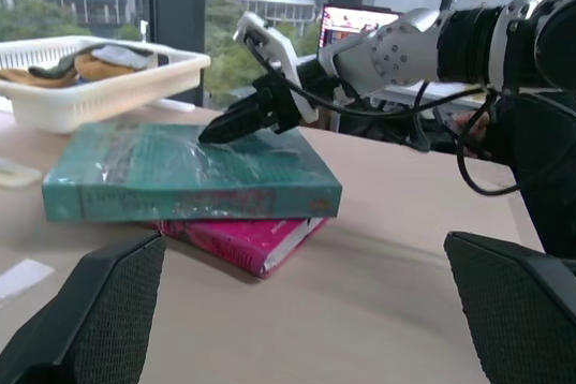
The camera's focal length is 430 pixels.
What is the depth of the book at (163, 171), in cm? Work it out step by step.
True size ≈ 23.8 cm
Edges: (49, 171), (330, 171)
Size in the image = 330 − 49 = 281 px
Depth = focal length × true size ÷ size in the image = 430 × 23.8 ÷ 281 = 36.4 cm
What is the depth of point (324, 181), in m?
0.364
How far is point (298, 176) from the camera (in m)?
0.372
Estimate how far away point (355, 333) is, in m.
0.284
